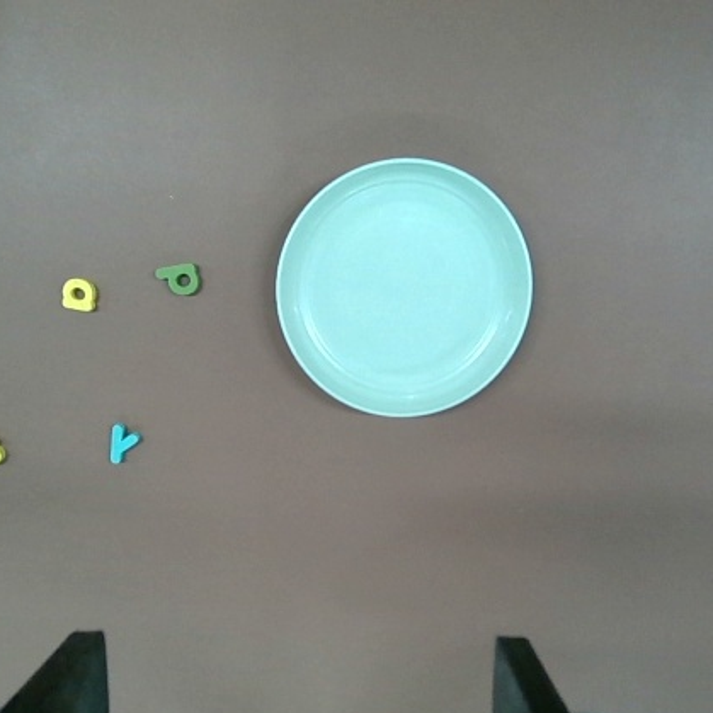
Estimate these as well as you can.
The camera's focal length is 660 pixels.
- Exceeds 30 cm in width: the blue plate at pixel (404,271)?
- no
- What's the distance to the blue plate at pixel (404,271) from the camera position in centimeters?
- 52.8 cm
